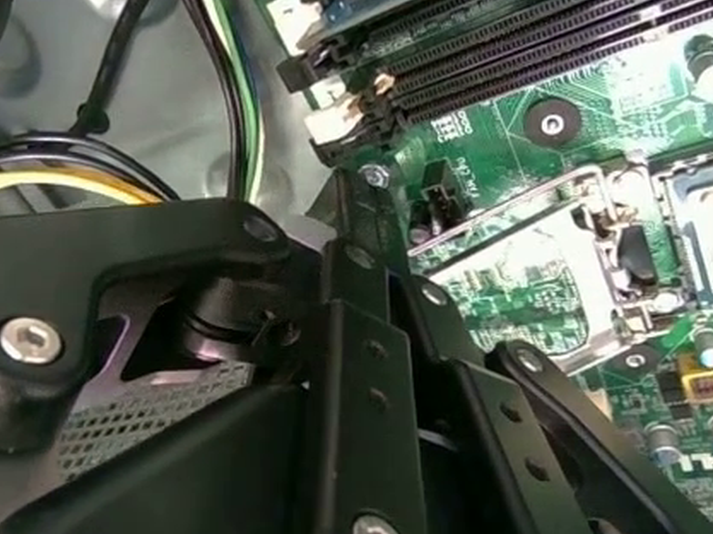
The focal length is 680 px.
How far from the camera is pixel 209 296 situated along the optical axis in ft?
0.352

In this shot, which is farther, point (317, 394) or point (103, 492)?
point (317, 394)

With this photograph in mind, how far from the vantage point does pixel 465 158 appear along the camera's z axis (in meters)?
0.165

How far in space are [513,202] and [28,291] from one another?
0.346ft

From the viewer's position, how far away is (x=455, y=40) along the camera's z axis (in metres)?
0.142

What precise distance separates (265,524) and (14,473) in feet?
0.090

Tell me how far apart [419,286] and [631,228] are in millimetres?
66

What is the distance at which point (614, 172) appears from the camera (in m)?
0.155

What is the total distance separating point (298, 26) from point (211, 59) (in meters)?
0.039

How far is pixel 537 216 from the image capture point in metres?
0.156

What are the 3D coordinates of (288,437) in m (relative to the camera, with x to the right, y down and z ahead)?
(-0.008, 0.020, 0.080)

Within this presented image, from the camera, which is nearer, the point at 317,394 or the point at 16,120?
the point at 317,394

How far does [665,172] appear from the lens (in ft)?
0.503

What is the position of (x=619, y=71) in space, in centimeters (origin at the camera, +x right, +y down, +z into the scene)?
(5.5, -4.1, 14.6)

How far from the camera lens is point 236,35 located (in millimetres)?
153

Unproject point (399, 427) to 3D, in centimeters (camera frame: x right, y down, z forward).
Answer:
(0.5, 1.9, 8.3)

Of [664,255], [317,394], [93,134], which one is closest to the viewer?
[317,394]

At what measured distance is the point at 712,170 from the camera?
150mm

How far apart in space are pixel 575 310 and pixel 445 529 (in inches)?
4.64

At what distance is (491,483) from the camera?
0.277 feet

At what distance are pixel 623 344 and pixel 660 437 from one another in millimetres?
47

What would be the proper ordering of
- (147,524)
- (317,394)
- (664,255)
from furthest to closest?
(664,255) > (317,394) > (147,524)

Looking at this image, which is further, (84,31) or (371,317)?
(84,31)
